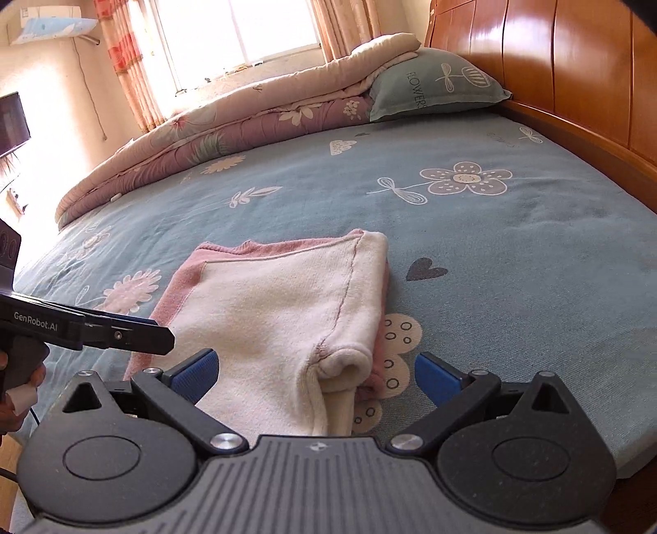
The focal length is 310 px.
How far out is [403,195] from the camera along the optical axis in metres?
0.434

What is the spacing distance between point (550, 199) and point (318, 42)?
7.957 ft

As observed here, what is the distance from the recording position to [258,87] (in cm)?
87.4

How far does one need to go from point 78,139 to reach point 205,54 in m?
1.308

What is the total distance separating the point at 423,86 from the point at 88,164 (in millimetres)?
2518

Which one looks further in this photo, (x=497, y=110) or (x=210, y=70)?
(x=210, y=70)

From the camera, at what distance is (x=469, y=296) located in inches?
9.93

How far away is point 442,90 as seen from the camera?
690 mm

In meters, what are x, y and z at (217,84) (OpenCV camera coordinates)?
(-0.861, -1.682, 2.117)

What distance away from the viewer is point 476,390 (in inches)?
2.98

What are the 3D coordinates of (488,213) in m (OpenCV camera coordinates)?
(0.217, -0.088, 0.342)

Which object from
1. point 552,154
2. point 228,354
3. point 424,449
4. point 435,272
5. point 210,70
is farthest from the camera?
point 210,70

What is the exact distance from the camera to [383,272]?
0.242 m

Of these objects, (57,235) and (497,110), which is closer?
(497,110)

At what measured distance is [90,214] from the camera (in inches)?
41.87

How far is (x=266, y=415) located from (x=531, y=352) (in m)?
0.197

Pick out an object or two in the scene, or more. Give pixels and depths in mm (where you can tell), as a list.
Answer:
- blue floral sheet (512, 263): 265 mm
- wall-mounted air conditioner (53, 23)
- dark screen (12, 123)
- bright window (239, 28)
- grey-green pillow (434, 84): 691 mm

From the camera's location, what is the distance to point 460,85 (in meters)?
0.675
